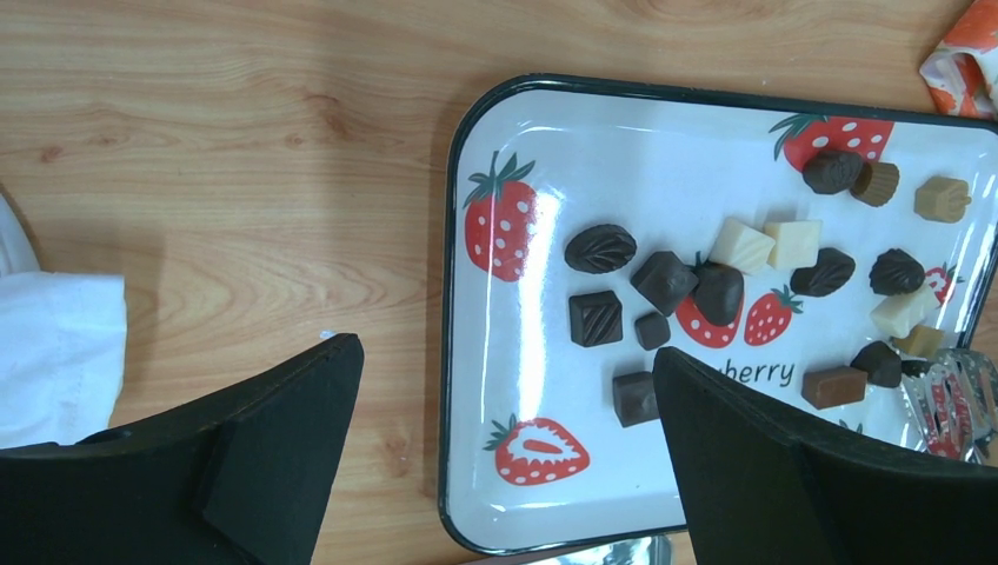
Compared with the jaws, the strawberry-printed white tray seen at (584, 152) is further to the right in the image.
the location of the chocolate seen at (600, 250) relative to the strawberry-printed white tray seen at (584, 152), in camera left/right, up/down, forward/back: 9 mm to the right, 49 mm down and 5 mm forward
